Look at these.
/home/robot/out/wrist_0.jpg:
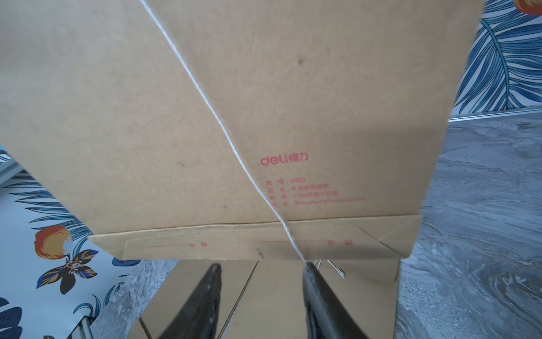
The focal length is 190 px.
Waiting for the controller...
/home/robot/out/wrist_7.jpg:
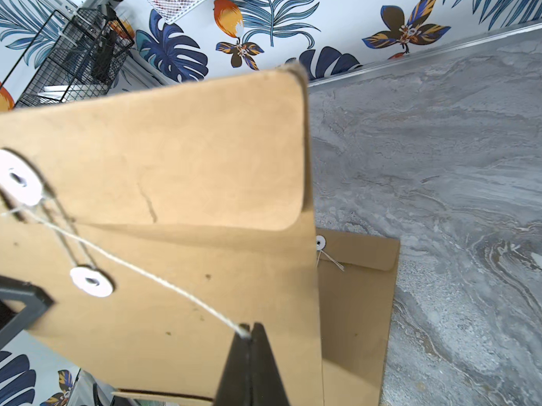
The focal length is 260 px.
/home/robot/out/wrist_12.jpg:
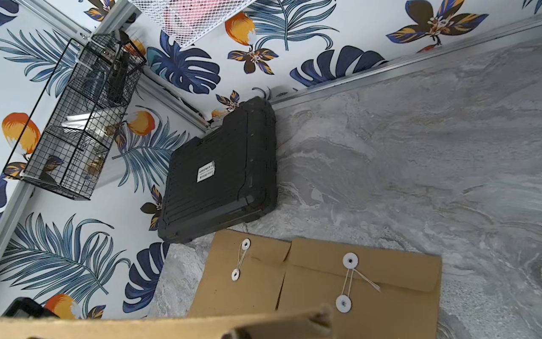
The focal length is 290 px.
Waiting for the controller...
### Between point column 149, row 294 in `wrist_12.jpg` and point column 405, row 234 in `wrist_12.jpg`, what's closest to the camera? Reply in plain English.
The nearer one is point column 405, row 234 in `wrist_12.jpg`.

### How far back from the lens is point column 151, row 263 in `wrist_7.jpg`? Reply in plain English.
12.3 centimeters, roughly.

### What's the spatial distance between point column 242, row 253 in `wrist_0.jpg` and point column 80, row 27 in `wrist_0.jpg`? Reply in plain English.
Somewhere around 15.7 centimeters.

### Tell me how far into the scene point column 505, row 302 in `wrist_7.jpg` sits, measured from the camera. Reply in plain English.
I'd say 31.6 centimeters.

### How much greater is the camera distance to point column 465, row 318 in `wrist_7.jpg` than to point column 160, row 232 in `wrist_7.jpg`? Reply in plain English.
by 22.1 centimeters

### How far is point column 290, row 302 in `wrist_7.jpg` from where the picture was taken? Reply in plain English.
Maybe 12.7 centimeters.

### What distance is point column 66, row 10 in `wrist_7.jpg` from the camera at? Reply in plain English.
The camera is 59.7 centimeters from point column 66, row 10 in `wrist_7.jpg`.

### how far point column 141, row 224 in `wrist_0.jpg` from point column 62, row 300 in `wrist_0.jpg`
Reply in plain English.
roughly 65.1 centimeters

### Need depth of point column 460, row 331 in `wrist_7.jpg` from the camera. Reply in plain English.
Depth: 32.6 centimeters.

